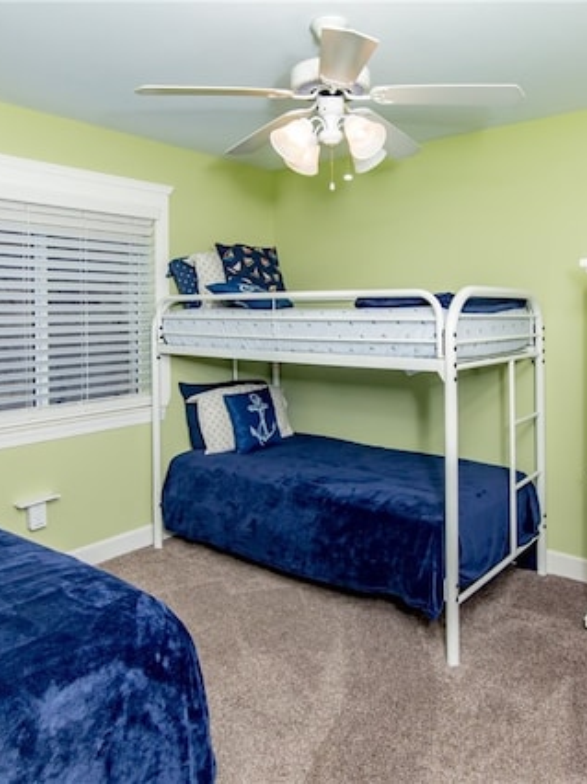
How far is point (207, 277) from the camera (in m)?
3.656
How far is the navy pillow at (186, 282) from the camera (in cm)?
361.1
